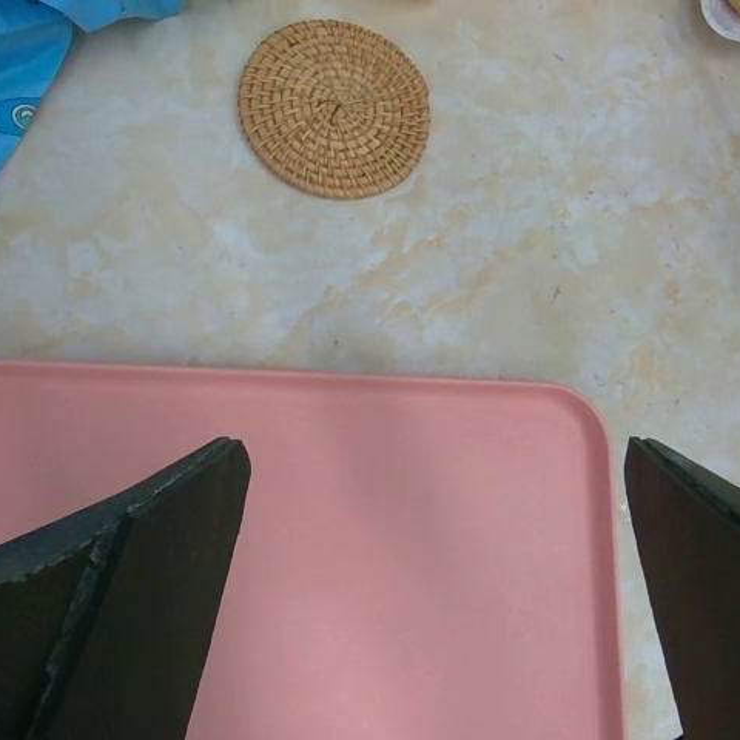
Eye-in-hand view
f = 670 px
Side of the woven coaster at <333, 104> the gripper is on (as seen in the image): right
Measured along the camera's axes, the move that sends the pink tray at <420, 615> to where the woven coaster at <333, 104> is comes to 45 mm left, 248 mm up and 33 mm forward.
